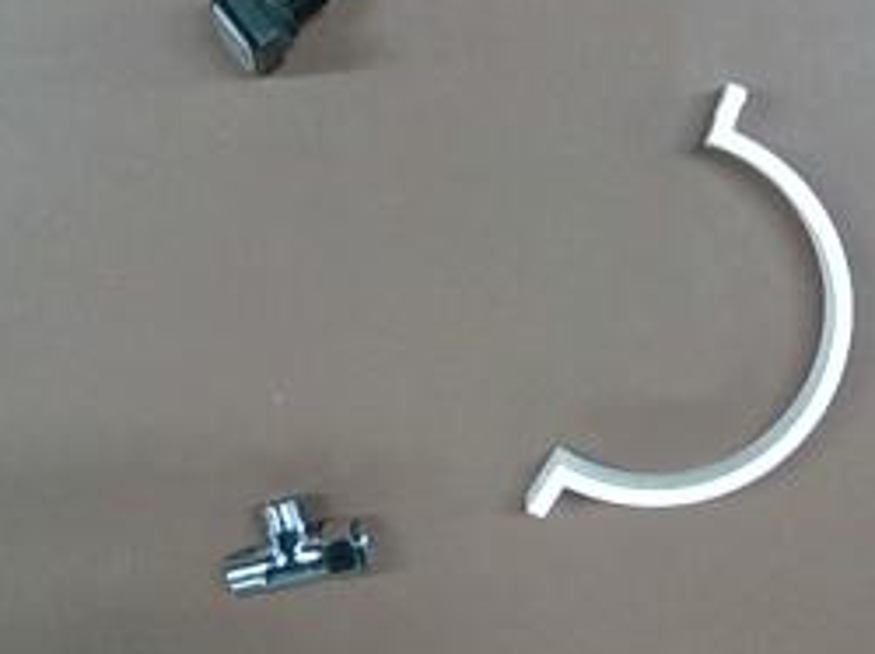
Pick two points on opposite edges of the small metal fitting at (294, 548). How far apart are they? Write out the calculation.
True size ≈ 3.7 cm
Opposite edges: (284, 497), (302, 582)
Size in pixels = √((302 - 284)² + (582 - 497)²) = 87 px
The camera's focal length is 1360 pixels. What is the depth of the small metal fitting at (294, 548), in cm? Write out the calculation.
Depth = focal length × true size / size in pixels = 1360 × 3.7 / 87 = 57.8 cm
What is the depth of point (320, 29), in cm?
56.3
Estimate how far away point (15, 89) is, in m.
0.57
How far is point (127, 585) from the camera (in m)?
0.59
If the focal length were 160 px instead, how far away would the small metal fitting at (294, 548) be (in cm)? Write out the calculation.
Depth = focal length × true size / size in pixels = 160 × 3.7 / 87 = 6.8 cm
